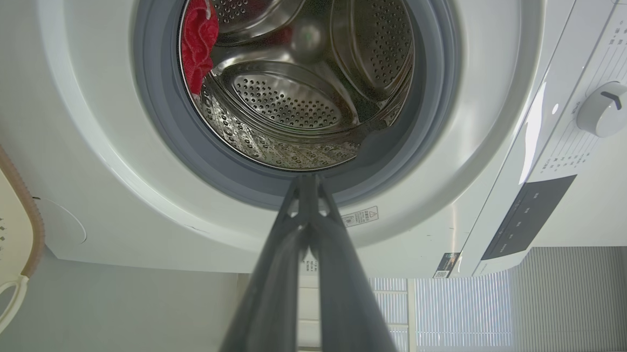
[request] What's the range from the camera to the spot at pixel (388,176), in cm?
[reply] 33.8
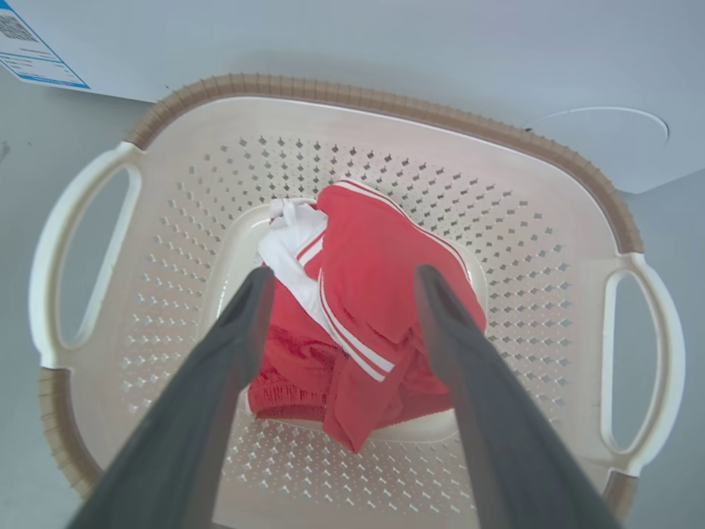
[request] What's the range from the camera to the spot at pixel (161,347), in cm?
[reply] 26.1
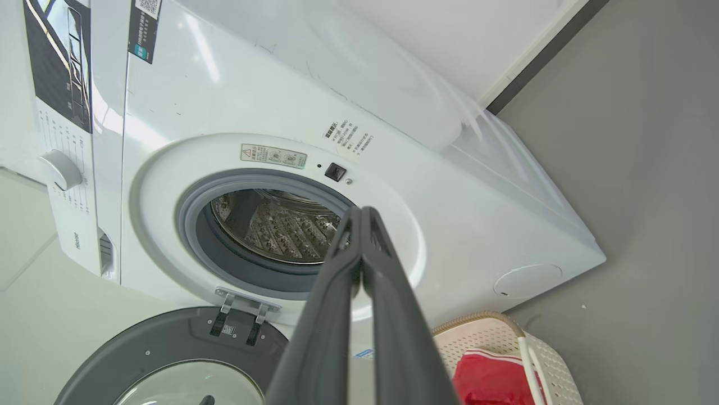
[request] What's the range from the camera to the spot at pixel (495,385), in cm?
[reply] 43.1
